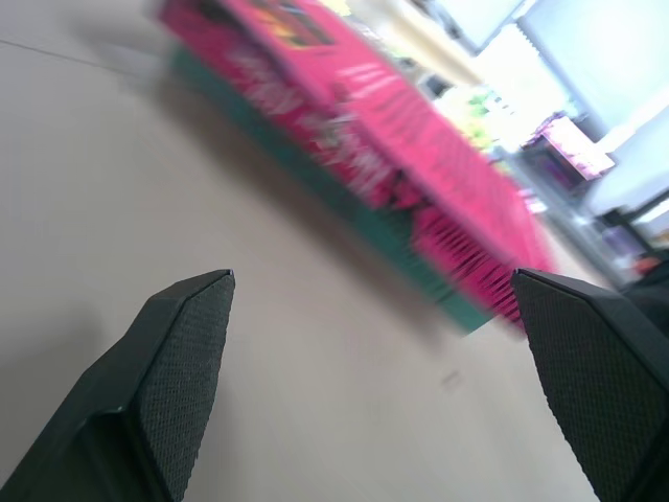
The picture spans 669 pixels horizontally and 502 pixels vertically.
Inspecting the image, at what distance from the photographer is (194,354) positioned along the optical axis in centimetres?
7.6

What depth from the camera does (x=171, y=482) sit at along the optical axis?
0.213ft

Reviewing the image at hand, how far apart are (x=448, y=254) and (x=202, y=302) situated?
14.4 cm

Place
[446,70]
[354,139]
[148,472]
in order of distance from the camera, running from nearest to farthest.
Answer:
[148,472], [354,139], [446,70]

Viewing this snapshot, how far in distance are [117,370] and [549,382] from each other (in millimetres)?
82

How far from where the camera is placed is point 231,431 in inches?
4.36

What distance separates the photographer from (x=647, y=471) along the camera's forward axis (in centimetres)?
6.0

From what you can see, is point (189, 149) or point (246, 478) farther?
point (189, 149)

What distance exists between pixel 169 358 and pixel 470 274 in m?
0.17

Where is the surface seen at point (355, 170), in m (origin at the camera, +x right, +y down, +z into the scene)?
(0.010, -0.038, 0.191)

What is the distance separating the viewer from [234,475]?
0.10 metres

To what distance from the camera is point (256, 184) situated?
0.20 metres

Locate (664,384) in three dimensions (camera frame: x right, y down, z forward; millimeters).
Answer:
(46, 19, 57)

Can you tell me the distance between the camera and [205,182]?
0.18m

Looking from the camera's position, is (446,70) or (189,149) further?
(446,70)

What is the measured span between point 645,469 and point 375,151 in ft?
0.49

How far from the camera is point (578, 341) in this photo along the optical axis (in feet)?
0.25

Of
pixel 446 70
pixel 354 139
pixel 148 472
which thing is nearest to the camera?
pixel 148 472

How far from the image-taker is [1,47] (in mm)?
152

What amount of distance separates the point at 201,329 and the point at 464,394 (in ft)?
0.53

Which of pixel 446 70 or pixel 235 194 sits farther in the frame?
pixel 446 70

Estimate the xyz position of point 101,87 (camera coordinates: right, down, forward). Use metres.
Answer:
(-0.100, -0.071, 0.175)
